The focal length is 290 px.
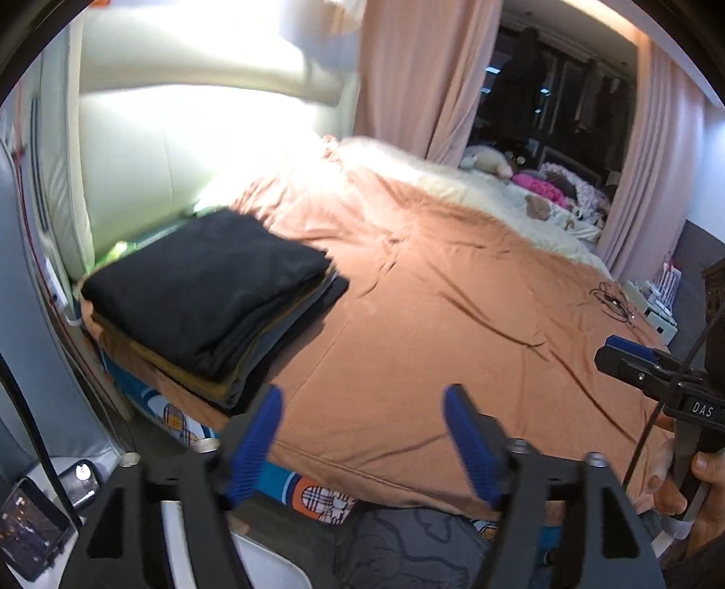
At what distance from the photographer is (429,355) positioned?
0.420 metres

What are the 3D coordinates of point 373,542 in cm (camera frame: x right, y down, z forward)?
(1.2, 24.4, 20.6)

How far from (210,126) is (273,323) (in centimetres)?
67.3

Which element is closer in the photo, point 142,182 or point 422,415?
point 422,415

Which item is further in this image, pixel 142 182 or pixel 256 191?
pixel 256 191

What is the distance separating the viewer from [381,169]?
1.109 metres

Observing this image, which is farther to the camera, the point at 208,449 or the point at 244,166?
the point at 244,166

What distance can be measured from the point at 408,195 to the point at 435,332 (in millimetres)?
747

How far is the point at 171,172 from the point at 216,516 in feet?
2.446

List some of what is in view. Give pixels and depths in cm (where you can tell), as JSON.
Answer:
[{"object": "small screen", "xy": [25, 535]}, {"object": "orange-brown cover", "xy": [452, 314], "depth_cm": 53.4}]

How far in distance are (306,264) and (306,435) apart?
0.211m

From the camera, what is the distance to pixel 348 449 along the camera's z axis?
26.5 centimetres

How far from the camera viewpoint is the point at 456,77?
1.217 m

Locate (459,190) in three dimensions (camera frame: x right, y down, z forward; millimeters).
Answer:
(405, -436, 1098)

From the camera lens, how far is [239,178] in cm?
71.5

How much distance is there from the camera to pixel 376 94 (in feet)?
4.645

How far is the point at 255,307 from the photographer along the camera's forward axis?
0.900 feet

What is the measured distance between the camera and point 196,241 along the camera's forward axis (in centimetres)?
35.5
